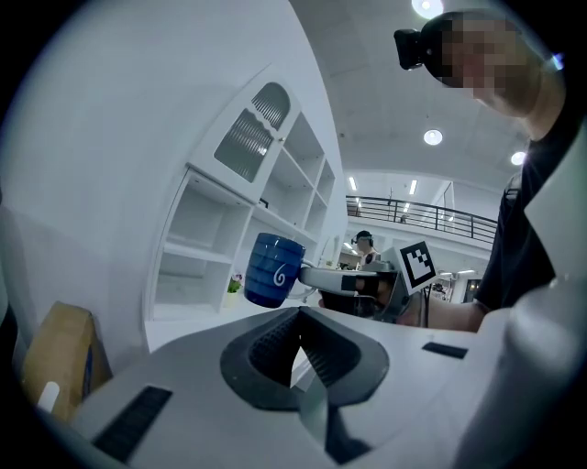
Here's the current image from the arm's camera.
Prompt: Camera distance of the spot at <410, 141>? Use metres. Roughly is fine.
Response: Estimated at 3.36 m.

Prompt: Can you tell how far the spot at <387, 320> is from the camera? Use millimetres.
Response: It's 150 mm away.

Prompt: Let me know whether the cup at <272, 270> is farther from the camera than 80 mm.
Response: yep

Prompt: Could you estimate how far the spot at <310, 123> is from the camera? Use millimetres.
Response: Maybe 749 mm.

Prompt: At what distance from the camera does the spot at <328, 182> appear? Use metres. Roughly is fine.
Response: 1.19 m or so.

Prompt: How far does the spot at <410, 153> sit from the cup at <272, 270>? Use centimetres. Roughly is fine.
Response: About 610 cm.

